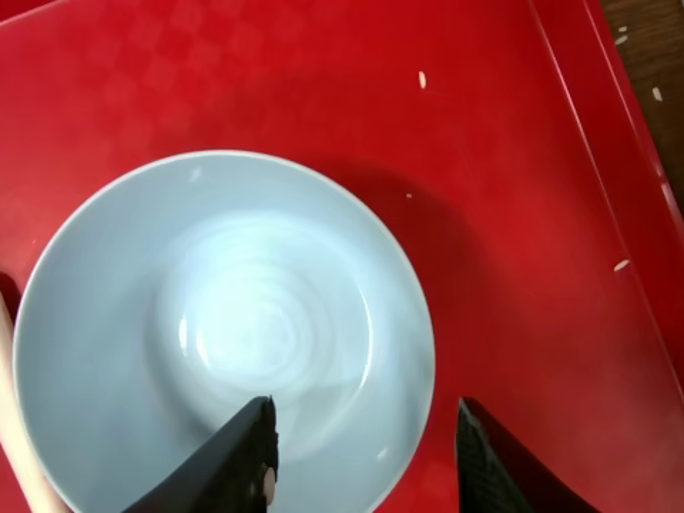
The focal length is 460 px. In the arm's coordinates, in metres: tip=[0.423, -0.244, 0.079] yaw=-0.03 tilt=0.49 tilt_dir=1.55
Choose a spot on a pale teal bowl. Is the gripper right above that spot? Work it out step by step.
Pale teal bowl: at (220, 335)
Spot straight below the gripper: (366, 358)
Gap right in the image: about -0.054 m
Gap up in the image: about 0.007 m
Image right, in the arm's axes = (cos(yaw), sin(yaw)) = (cos(-0.03), sin(-0.03)) = (1.000, -0.030)
Image up, in the arm's axes = (-sin(yaw), cos(yaw)) = (0.030, 1.000)
Move = gap right * image right + gap up * image up = -0.054 * (1.000, -0.030) + 0.007 * (0.030, 1.000) = (-0.054, 0.009) m
Goal = tip + move = (0.423, -0.244) + (-0.054, 0.009) = (0.369, -0.235) m
Length of the move = sqrt((-0.054)^2 + 0.009^2) = 0.055 m
Lined up (within 0.02 m)? 0.055 >= 0.02, so no
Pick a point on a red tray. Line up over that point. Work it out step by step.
Red tray: at (525, 200)
Spot straight below the gripper: (366, 358)
Gap right in the image: about 0.060 m
Gap up in the image: about 0.060 m
Image right, in the arm's axes = (cos(yaw), sin(yaw)) = (cos(-0.03), sin(-0.03)) = (1.000, -0.030)
Image up, in the arm's axes = (-sin(yaw), cos(yaw)) = (0.030, 1.000)
Move = gap right * image right + gap up * image up = 0.060 * (1.000, -0.030) + 0.060 * (0.030, 1.000) = (0.062, 0.058) m
Goal = tip + move = (0.423, -0.244) + (0.062, 0.058) = (0.485, -0.186) m
Length of the move = sqrt(0.062^2 + 0.058^2) = 0.085 m
Already lined up (within 0.02 m)? 0.085 >= 0.02, so no
